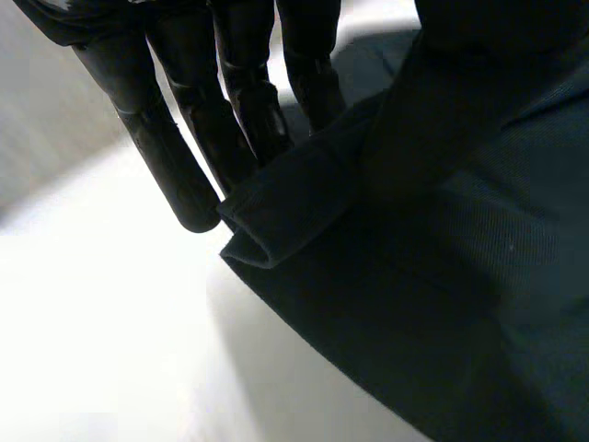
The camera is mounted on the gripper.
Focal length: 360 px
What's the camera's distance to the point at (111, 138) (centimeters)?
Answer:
61.6 centimeters
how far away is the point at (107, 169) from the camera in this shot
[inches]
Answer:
20.8 inches
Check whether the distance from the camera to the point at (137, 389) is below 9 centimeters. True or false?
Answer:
false
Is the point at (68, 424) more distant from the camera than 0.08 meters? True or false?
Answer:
true
